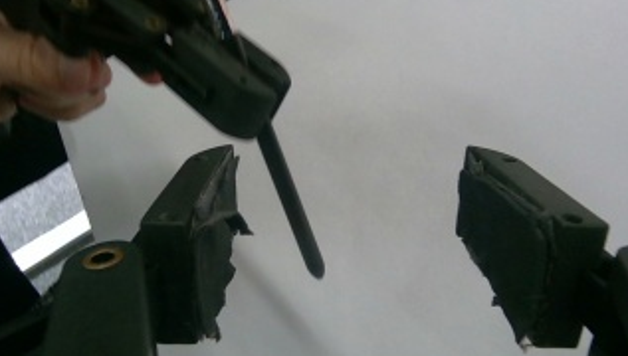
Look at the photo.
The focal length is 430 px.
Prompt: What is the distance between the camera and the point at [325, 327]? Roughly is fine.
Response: About 22 centimetres.

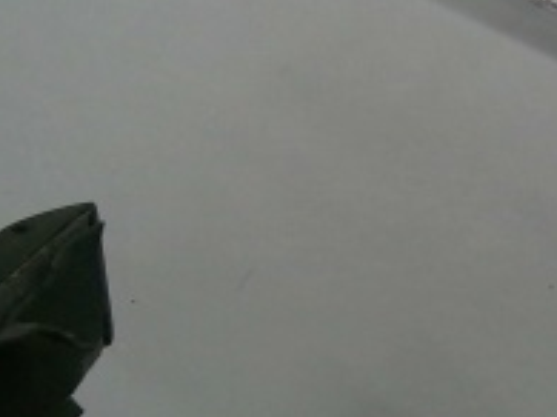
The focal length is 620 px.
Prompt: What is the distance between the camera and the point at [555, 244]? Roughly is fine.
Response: About 18 centimetres.

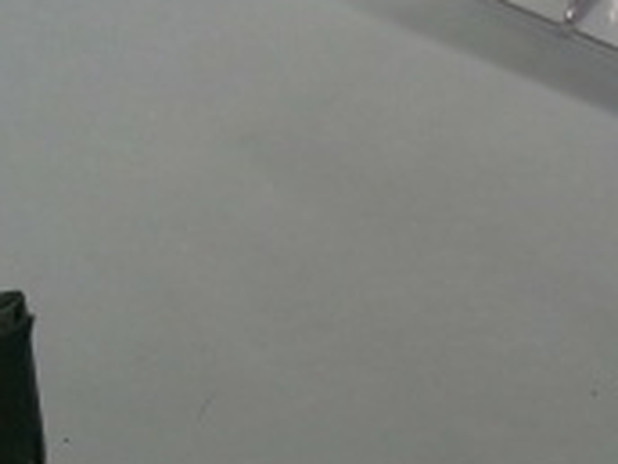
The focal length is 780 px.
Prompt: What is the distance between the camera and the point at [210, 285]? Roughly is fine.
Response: About 19 centimetres.

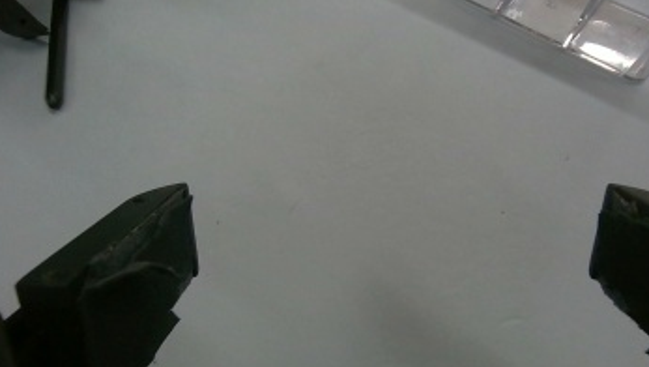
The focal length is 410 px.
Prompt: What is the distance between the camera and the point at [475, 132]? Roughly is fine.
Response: About 19 centimetres.

